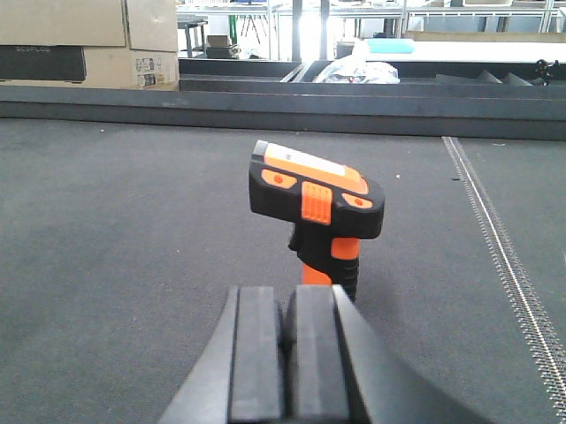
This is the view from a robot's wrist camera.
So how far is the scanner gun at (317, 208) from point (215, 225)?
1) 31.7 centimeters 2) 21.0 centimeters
1) 31.7 centimeters

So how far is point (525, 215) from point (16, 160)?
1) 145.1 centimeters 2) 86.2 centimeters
2) 86.2 centimeters

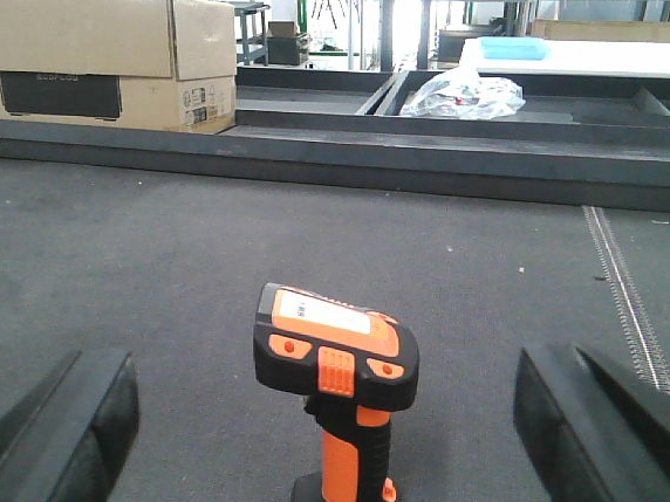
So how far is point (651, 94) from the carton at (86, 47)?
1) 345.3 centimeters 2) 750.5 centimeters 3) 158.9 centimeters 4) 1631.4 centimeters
3) 158.9 centimeters

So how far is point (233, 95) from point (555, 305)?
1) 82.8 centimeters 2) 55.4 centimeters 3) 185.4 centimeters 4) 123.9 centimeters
1) 82.8 centimeters

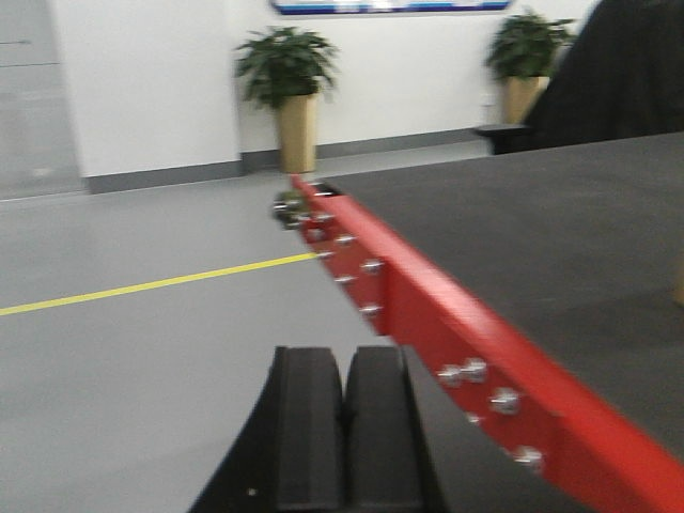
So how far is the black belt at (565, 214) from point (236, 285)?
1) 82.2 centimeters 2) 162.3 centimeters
2) 162.3 centimeters

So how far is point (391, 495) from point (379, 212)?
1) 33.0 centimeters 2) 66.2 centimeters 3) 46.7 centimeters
2) 66.2 centimeters

